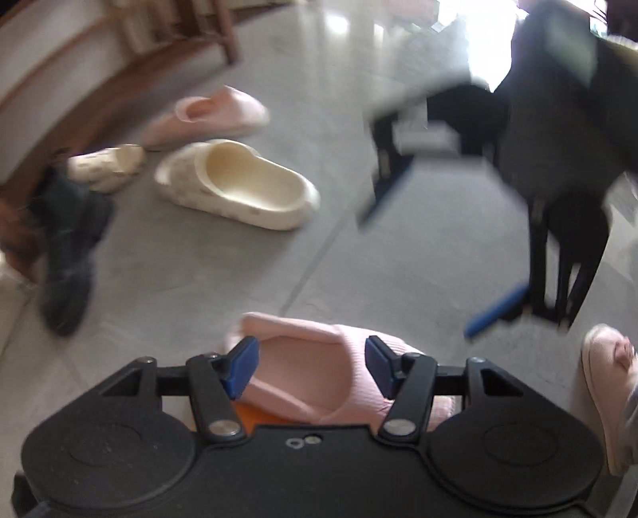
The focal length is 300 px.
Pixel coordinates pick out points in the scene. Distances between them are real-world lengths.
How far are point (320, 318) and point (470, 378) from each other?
233 mm

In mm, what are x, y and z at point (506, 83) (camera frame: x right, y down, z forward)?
(98, -97, 107)

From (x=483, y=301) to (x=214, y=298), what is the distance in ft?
1.009

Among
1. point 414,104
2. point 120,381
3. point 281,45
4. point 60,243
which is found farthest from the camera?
point 281,45

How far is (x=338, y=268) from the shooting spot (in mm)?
333

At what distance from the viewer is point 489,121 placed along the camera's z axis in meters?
0.119

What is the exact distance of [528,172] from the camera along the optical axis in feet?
0.398

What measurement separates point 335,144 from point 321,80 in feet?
0.747

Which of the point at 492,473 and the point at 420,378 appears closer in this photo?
the point at 492,473

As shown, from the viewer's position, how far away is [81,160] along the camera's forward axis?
37.7 centimetres

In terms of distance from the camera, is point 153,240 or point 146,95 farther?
point 146,95

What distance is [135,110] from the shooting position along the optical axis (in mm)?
563

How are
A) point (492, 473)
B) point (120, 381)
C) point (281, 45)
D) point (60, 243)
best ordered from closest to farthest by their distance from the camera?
point (492, 473), point (120, 381), point (60, 243), point (281, 45)

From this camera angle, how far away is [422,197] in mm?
372

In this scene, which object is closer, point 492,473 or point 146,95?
point 492,473

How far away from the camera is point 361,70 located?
21.52 inches

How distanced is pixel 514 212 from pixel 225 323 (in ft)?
1.343

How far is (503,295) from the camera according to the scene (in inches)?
11.91

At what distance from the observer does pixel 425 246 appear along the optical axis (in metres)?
0.339

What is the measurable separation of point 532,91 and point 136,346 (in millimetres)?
427

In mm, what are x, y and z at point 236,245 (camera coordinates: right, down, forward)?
(-98, -31, 357)

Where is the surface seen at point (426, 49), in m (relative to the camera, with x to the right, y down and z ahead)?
(0.303, -0.611, 0.612)

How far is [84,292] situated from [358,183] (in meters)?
0.418
